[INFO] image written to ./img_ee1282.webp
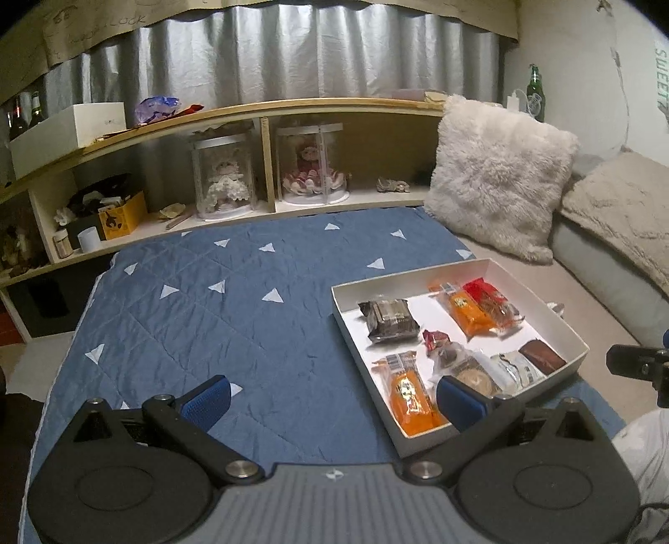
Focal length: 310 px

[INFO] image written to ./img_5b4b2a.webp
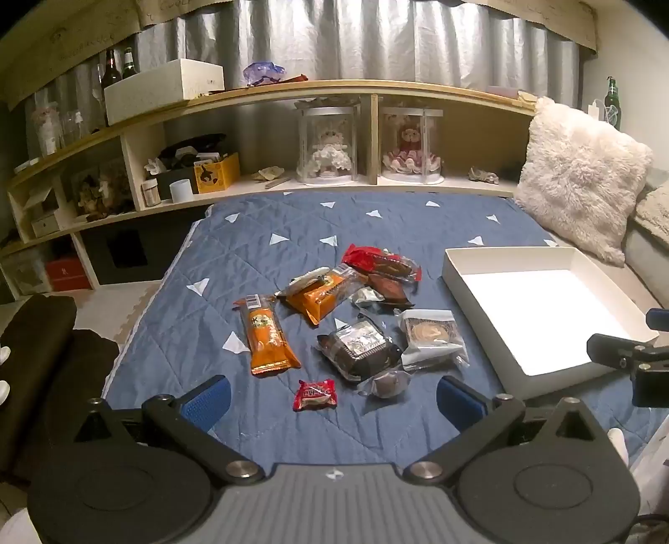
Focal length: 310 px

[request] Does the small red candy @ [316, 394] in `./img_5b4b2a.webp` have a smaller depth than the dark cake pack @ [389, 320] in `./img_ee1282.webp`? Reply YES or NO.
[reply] YES
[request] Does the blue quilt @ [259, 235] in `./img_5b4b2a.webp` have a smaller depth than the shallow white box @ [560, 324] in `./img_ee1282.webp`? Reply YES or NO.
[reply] NO
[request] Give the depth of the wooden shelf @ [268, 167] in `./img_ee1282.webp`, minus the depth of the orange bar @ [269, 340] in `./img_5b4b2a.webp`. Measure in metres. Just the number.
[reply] 0.336
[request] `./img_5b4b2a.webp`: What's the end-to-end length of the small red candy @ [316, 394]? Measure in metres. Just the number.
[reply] 0.043
